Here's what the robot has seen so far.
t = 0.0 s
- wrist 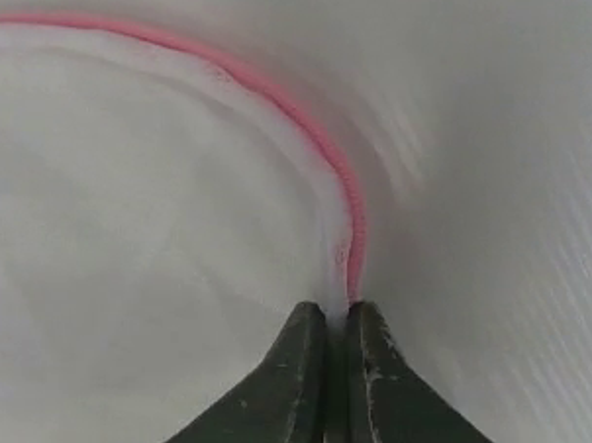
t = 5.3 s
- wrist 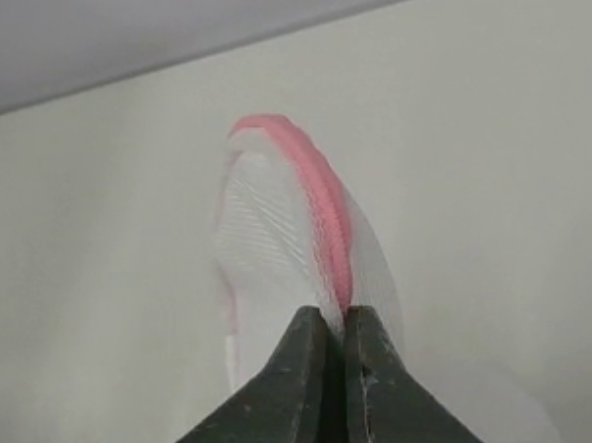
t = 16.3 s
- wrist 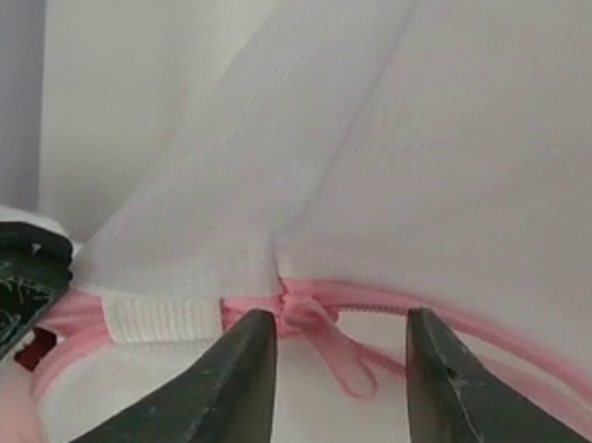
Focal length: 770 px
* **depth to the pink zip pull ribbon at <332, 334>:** 157 mm
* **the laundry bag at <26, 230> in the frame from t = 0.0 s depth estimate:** 159 mm
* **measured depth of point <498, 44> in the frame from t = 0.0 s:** 129 mm
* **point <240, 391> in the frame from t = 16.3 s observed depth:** 101 mm
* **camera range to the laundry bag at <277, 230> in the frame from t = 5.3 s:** 166 mm
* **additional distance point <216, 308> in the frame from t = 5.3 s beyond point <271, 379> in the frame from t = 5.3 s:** 507 mm
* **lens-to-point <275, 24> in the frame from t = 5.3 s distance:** 792 mm
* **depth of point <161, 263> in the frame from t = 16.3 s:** 160 mm
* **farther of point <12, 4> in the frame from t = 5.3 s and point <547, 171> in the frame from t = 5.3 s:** point <12, 4> in the frame from t = 5.3 s
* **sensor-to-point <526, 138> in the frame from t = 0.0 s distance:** 131 mm
